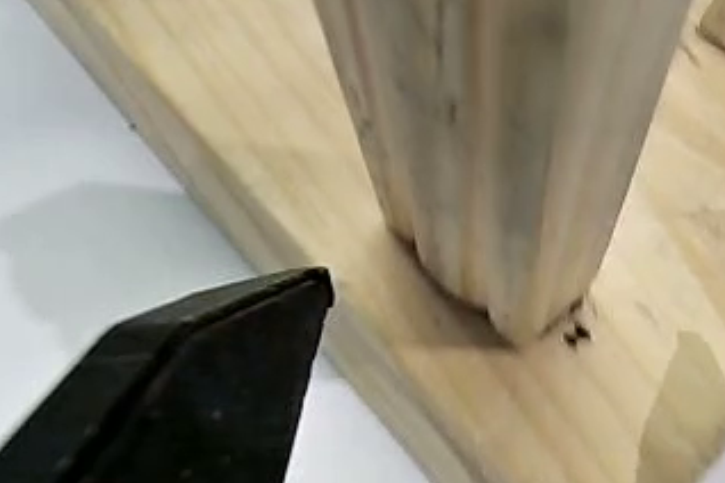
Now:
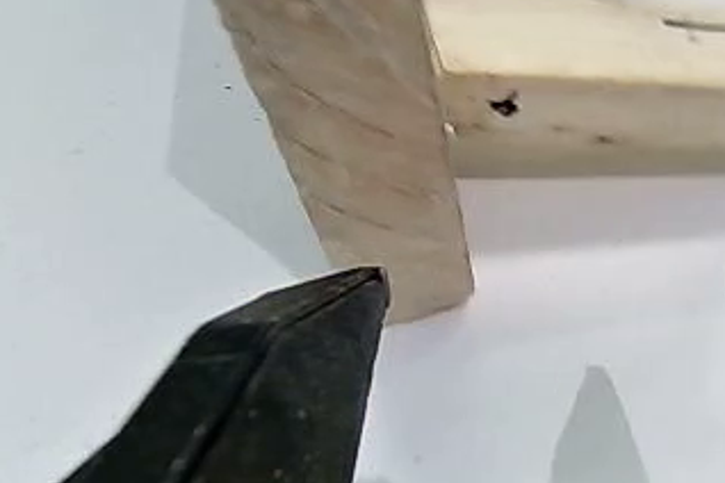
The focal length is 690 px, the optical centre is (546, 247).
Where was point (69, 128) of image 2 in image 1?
out of view
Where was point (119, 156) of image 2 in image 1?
out of view
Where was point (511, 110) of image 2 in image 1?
moved
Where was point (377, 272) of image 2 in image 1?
on the gripper
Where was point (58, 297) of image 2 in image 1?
out of view
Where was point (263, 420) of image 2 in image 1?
on the gripper
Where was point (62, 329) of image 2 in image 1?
out of view
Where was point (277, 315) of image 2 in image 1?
on the gripper
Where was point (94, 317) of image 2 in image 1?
out of view
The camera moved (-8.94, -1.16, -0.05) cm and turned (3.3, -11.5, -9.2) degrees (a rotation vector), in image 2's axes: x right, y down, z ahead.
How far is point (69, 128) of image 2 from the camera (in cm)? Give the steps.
Same point in image 1: out of view, so can't triangulate
Estimated depth ≈ 18.4 cm
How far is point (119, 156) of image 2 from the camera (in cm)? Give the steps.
Same point in image 1: out of view, so can't triangulate
Estimated depth ≈ 17.8 cm
